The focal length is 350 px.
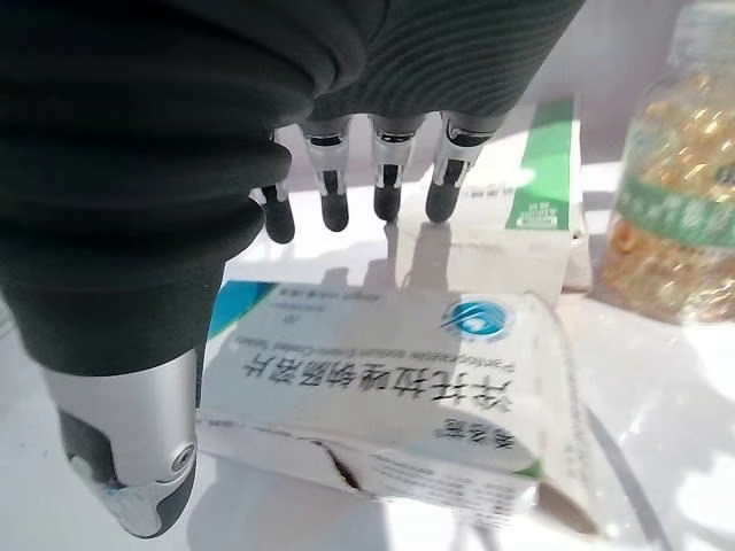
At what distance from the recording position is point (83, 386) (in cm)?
5.6

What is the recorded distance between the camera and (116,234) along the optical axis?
4.7 centimetres

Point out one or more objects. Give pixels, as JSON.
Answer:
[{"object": "medicine box", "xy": [391, 402]}]

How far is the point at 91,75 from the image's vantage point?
3.8 centimetres

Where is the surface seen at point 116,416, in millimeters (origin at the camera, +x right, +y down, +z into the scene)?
(-42, 23, 59)

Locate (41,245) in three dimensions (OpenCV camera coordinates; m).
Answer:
(-0.041, -0.004, 0.044)

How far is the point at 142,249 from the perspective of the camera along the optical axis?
1.92 inches

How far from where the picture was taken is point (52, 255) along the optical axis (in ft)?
0.15

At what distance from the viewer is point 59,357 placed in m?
0.05

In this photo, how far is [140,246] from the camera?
1.91 inches

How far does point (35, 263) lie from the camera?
4.4 cm
